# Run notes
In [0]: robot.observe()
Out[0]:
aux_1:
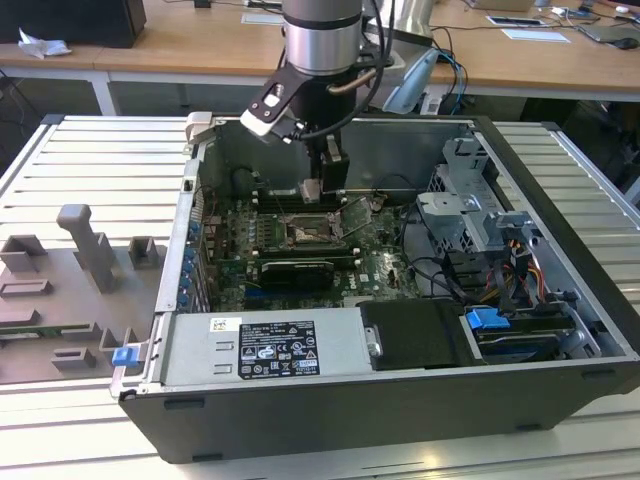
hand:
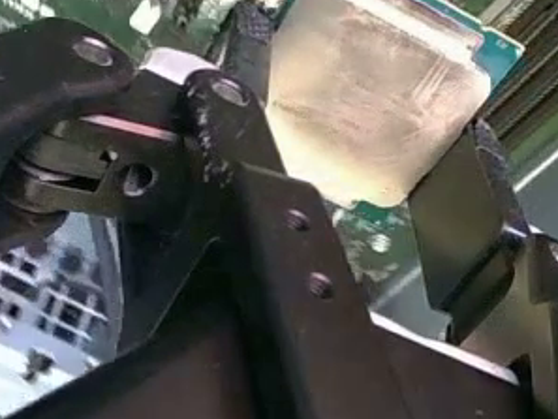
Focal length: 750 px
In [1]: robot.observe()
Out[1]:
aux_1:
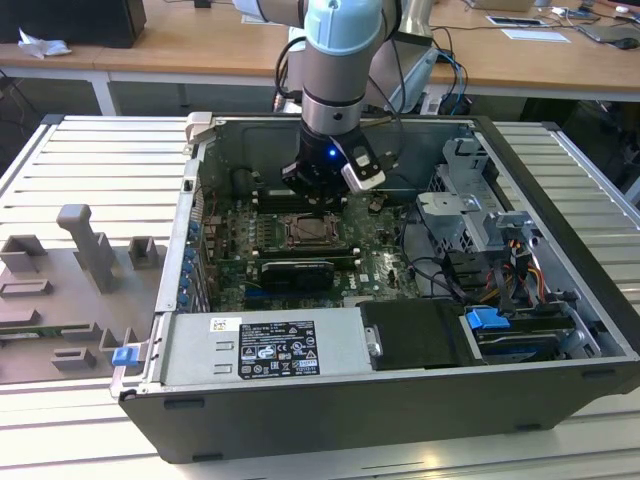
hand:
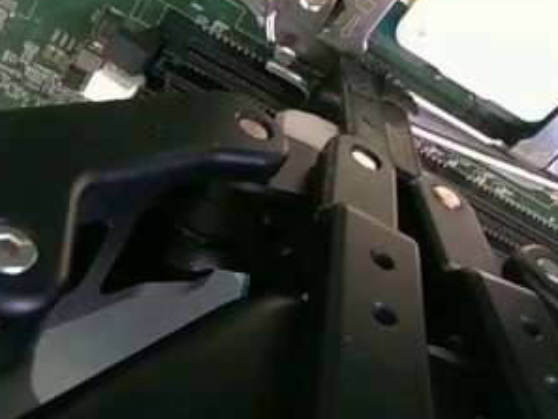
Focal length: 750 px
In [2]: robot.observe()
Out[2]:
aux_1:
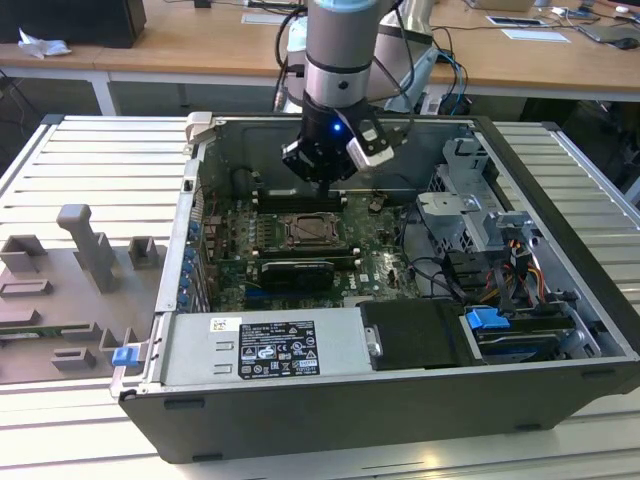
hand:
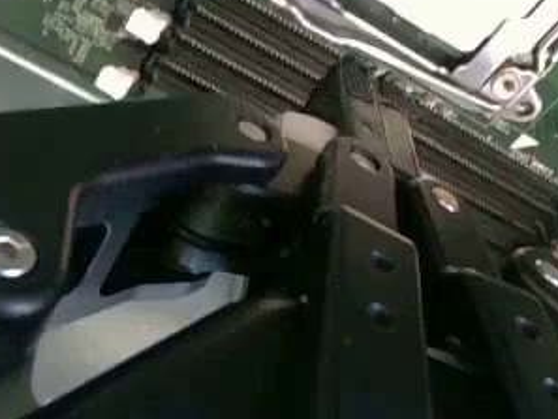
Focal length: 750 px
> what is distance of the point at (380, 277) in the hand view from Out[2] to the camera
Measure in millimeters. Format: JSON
{"answer_mm": 89}
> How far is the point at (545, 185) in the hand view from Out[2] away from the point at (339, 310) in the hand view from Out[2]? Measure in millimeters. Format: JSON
{"answer_mm": 156}
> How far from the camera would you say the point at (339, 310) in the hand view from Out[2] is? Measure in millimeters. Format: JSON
{"answer_mm": 80}
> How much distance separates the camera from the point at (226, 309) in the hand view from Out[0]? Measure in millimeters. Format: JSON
{"answer_mm": 81}
